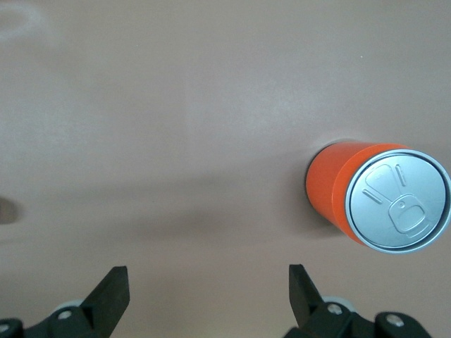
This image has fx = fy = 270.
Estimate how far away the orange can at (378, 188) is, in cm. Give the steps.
Physical span ≈ 16.8 cm
Edges: (375, 249), (381, 144)
Apparent span = √((381 − 375)² + (249 − 144)²) = 105 px
Distance from the camera = focal length × physical span / apparent span = 270 × 16.8 / 105 = 43.2 cm
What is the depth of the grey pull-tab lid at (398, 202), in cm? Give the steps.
Physical span ≈ 16.3 cm
Edges: (398, 150), (398, 252)
Apparent span = 252 − 150 = 102 px
Distance from the camera = focal length × physical span / apparent span = 270 × 16.3 / 102 = 43.1 cm
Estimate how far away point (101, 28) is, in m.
0.58
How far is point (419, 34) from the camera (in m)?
0.57
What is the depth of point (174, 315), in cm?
66.9
